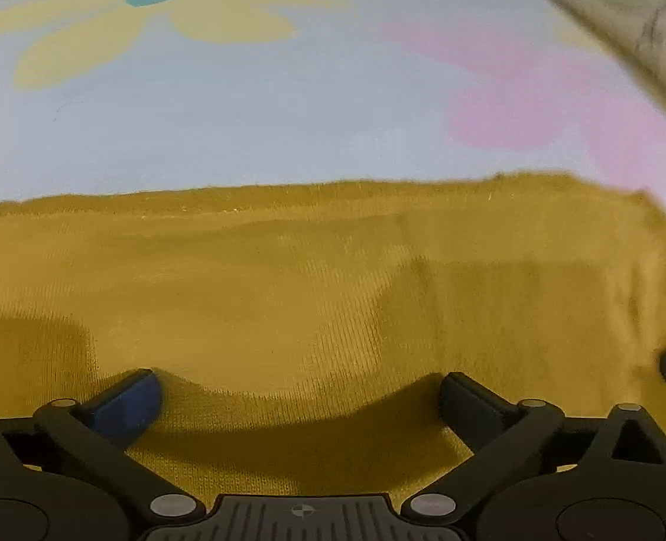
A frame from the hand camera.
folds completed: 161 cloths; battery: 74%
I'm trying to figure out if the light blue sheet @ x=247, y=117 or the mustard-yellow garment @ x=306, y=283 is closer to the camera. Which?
mustard-yellow garment

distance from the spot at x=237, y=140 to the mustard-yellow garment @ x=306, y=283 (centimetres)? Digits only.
9.5

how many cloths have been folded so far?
161 cloths have been folded so far.

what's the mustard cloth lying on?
the mustard cloth is lying on a pale blue printed sheet.

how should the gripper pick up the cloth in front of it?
pinch a fold gently and lift slowly

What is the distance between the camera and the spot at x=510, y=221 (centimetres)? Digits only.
19.7

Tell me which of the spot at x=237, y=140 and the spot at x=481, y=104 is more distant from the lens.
spot at x=481, y=104

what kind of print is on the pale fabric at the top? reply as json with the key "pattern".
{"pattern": "floral"}

